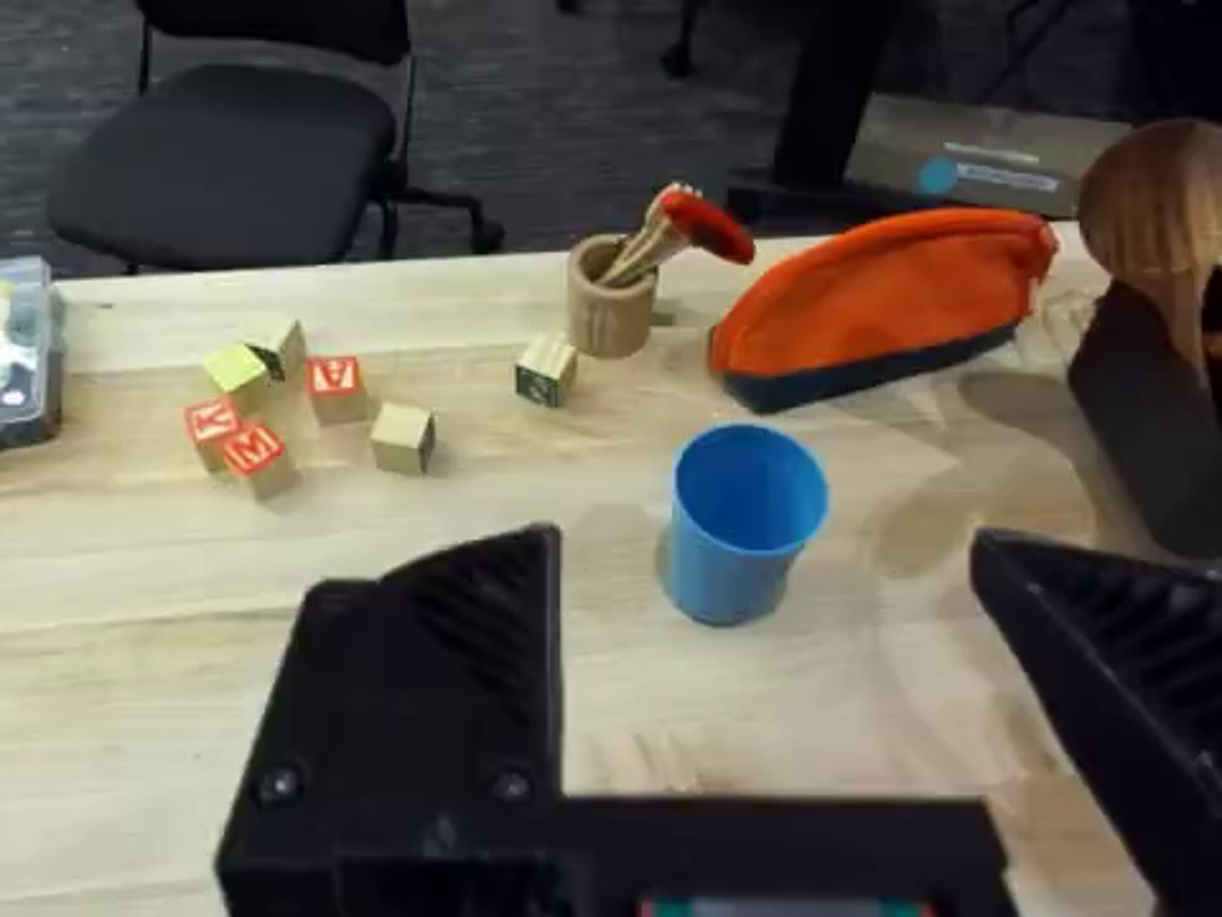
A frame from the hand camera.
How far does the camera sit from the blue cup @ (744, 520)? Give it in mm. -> 520 millimetres
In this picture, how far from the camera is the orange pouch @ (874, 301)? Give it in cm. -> 58.2 centimetres
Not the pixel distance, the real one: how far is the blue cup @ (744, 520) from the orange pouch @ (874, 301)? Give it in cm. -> 17.5 centimetres
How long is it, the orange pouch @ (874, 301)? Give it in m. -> 0.233 metres
